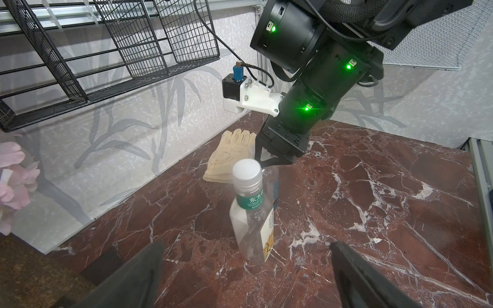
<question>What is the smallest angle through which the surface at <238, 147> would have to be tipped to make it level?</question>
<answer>2 deg</answer>
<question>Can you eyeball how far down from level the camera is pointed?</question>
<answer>38 deg</answer>
